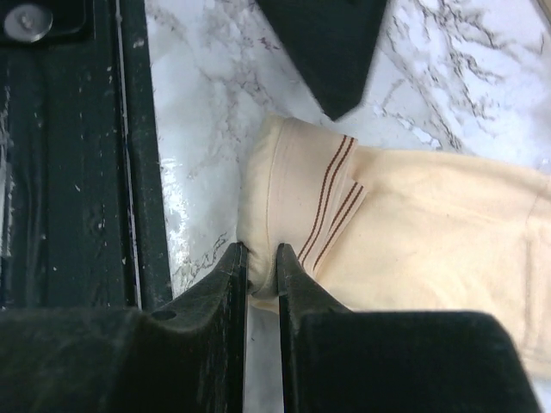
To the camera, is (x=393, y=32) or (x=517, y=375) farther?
(x=393, y=32)

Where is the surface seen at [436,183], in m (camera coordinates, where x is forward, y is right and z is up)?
(0.169, 0.080, 0.013)

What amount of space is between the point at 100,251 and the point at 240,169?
8.7 cm

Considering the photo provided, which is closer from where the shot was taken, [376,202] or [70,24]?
[376,202]

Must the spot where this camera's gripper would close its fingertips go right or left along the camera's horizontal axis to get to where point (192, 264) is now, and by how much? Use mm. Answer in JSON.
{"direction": "left", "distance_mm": 38}

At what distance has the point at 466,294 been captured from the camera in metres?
0.156

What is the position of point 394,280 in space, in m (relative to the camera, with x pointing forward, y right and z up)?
(0.157, 0.054, -0.033)

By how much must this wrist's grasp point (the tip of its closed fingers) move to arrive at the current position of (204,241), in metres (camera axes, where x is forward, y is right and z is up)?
(0.029, -0.033, 0.002)

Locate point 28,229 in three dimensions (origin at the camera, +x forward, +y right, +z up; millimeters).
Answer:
(179, -134, -11)

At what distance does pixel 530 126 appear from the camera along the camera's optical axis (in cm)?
20.0

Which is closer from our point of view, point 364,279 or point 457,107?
point 364,279

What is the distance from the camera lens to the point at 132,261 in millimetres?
177

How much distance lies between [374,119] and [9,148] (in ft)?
0.698

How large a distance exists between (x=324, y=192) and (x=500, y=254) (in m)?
0.091

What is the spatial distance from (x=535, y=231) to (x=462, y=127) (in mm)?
71

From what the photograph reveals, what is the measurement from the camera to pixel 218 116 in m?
0.201

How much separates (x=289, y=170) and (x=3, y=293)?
0.156 m

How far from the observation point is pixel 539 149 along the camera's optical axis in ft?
0.642

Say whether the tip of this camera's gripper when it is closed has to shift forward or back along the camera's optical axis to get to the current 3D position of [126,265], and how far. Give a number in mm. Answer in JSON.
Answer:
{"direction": "forward", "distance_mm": 27}

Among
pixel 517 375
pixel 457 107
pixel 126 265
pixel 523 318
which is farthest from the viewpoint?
pixel 457 107

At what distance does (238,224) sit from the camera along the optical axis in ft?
0.480

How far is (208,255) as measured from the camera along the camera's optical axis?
0.175m

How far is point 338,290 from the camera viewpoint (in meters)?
0.158

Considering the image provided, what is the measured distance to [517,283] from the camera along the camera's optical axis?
0.513 feet

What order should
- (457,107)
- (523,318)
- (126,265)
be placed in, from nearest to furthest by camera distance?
(523,318)
(126,265)
(457,107)

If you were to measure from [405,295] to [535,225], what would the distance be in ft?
0.250

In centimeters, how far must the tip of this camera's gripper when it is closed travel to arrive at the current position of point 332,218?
3.7
